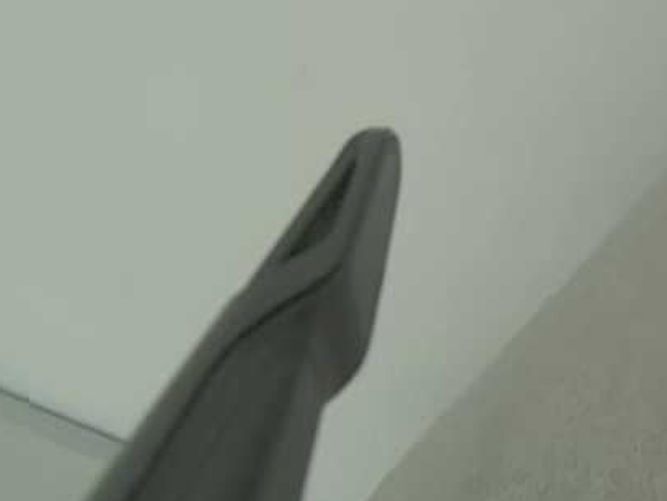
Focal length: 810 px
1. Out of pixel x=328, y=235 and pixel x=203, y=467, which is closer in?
pixel x=203, y=467
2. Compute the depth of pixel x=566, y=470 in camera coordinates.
15.9 in
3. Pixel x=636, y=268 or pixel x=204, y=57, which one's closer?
pixel x=636, y=268
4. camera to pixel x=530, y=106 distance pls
26.5 in
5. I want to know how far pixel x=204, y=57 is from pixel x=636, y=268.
18.3 in
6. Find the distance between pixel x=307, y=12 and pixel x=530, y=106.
8.2 in
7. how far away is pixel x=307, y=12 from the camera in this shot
27.0 in
